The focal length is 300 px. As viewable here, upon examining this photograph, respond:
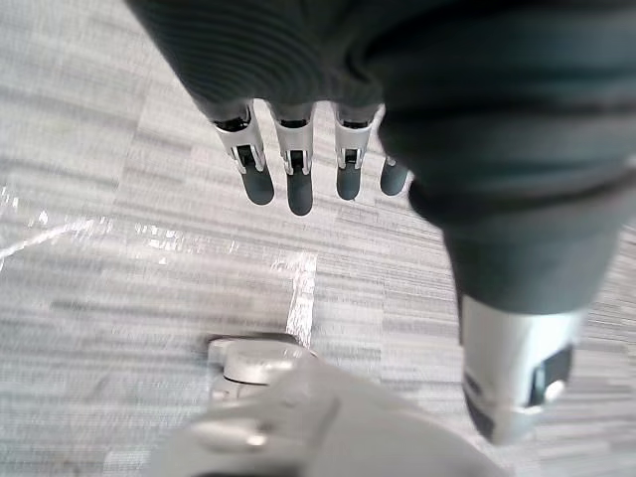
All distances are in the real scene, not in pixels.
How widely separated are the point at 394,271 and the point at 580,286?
2.107ft

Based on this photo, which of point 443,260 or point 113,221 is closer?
point 113,221

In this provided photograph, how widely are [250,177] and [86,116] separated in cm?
54.5

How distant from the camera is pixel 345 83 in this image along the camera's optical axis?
7.6 cm

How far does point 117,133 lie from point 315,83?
1.923 ft

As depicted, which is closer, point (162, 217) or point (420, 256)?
point (162, 217)

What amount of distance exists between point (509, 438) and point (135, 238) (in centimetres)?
55.7

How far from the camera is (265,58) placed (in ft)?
0.236

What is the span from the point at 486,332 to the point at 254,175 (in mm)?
117

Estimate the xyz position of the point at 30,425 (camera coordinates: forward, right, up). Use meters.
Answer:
(0.408, -0.411, -0.250)

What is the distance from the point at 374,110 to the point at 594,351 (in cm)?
123.5

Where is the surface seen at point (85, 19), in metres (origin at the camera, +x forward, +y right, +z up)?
(0.535, -0.432, 0.407)

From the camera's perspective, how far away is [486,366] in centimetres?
7.5

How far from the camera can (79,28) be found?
528 mm

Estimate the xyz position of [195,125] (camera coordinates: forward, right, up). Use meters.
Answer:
(0.573, -0.249, 0.229)

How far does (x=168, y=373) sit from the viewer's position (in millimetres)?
477

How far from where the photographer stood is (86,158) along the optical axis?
1.622 ft

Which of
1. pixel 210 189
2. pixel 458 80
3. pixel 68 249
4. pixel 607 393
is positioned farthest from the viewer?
pixel 607 393

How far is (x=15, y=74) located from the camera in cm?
47.7

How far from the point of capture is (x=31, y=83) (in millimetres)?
483

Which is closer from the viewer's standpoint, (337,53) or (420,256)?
(337,53)

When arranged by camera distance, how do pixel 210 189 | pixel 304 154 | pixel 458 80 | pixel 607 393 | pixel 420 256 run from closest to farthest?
pixel 458 80, pixel 304 154, pixel 210 189, pixel 420 256, pixel 607 393

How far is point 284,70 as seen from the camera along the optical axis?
0.075 meters
